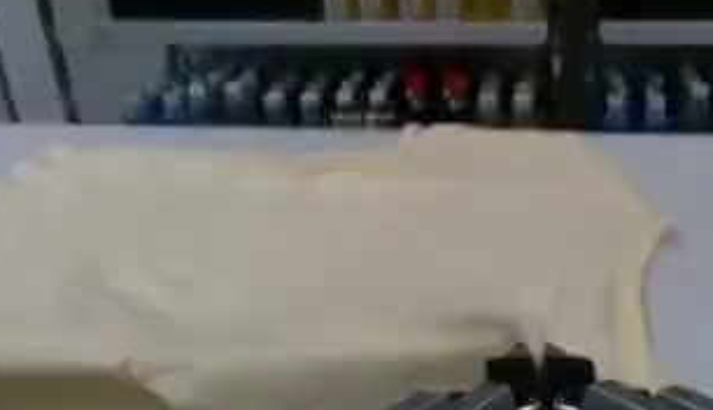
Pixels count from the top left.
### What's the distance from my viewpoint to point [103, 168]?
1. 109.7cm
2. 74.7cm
2

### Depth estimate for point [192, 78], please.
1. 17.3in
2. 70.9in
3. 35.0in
2

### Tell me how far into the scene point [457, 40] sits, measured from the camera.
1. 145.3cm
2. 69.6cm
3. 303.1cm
1

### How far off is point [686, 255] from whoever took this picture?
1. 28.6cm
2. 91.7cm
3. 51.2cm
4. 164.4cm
3

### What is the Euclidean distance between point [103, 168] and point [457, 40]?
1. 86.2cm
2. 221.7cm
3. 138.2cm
1

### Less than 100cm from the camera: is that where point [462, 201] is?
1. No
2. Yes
2

